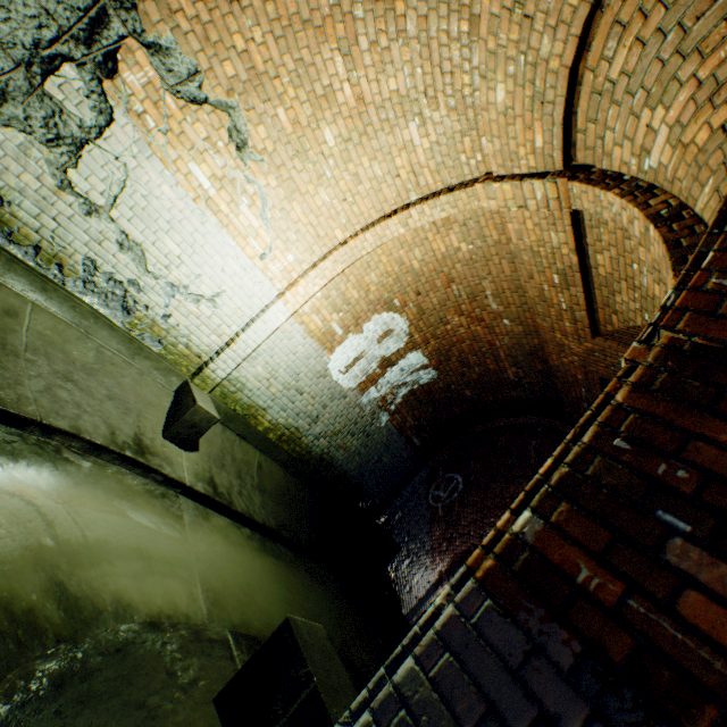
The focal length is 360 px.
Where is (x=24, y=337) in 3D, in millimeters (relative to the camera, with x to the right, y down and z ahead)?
(-2970, -224, 3184)

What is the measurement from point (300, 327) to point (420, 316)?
2.06 metres

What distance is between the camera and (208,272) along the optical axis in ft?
14.6

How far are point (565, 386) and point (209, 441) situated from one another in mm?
5695

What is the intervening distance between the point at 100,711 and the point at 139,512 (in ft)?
5.56

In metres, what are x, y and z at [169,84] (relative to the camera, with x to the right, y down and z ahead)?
(-1.76, -2.54, 3.31)

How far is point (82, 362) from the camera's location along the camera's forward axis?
3.64 metres

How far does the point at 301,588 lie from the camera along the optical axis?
164 inches

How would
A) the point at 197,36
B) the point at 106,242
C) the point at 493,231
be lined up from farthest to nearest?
the point at 493,231
the point at 106,242
the point at 197,36

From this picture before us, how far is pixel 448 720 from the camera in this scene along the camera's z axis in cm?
95

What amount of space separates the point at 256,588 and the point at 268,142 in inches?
183

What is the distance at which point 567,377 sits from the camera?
234 inches

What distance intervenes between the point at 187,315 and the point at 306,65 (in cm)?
302

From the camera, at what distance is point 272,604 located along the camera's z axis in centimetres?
343

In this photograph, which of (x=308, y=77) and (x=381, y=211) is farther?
(x=381, y=211)

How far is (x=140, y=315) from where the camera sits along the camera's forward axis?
166 inches

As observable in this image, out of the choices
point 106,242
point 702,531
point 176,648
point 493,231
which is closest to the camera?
point 702,531

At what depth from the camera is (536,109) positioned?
10.3ft

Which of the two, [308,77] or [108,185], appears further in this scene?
[308,77]

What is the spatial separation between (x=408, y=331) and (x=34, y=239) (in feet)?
15.9

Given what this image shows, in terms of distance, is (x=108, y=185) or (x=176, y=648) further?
(x=108, y=185)

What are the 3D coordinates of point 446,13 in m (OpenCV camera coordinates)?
(0.71, -3.00, 3.11)

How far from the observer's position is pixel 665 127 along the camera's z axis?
2438 millimetres
